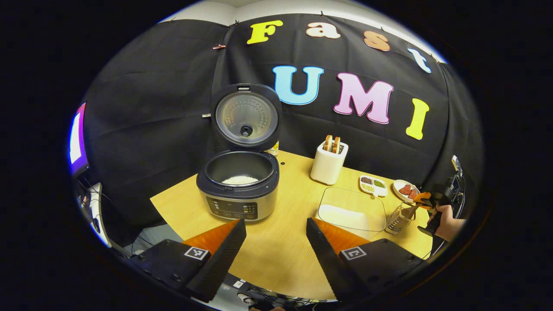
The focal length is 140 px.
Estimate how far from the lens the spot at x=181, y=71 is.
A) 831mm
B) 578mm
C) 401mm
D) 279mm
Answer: B
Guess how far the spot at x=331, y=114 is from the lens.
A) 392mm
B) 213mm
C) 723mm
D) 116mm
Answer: C
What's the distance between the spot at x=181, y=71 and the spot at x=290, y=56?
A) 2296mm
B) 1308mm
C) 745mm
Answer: C
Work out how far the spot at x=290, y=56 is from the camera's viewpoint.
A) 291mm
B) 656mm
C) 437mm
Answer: B
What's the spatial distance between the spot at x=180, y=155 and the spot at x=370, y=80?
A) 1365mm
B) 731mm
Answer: A
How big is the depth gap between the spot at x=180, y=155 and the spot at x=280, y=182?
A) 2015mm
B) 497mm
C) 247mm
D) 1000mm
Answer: C
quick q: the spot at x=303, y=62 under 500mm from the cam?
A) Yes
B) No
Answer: B
